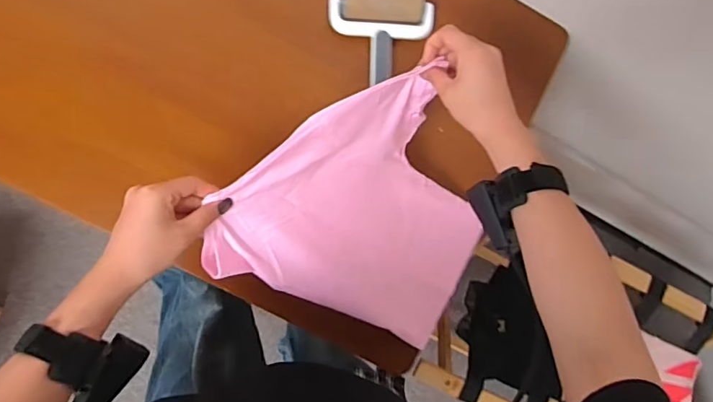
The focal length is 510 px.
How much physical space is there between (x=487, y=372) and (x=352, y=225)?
0.539 m

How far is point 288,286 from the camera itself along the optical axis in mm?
552

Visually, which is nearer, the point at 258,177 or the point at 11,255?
the point at 258,177

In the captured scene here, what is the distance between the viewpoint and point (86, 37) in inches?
24.88

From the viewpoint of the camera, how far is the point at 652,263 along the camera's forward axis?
1.695 m

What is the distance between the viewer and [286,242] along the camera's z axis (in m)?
0.540

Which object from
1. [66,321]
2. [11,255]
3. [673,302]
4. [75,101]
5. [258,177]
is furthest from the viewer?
[11,255]

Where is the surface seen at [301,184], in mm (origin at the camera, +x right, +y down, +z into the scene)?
(-57, -17, 531)

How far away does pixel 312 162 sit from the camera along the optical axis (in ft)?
1.722

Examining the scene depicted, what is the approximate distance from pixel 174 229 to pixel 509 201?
0.298 metres

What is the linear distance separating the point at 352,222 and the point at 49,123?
1.313 feet

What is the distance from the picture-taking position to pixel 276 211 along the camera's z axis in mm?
525

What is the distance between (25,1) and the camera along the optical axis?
59.6cm

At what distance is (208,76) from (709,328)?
1075 mm

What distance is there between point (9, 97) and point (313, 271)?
422 mm

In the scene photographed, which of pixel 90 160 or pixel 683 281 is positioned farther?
pixel 683 281

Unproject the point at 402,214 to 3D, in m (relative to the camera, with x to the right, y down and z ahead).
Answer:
(0.057, 0.017, 0.632)

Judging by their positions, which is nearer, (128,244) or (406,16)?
(128,244)

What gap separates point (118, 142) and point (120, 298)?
1.059ft

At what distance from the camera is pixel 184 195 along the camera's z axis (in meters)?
0.463

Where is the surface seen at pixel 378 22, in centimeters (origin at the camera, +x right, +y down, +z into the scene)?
(2.9, -24.0, 68.9)

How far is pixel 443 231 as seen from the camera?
26.69 inches

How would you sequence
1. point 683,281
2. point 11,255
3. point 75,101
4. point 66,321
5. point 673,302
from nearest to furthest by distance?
point 66,321
point 75,101
point 673,302
point 11,255
point 683,281
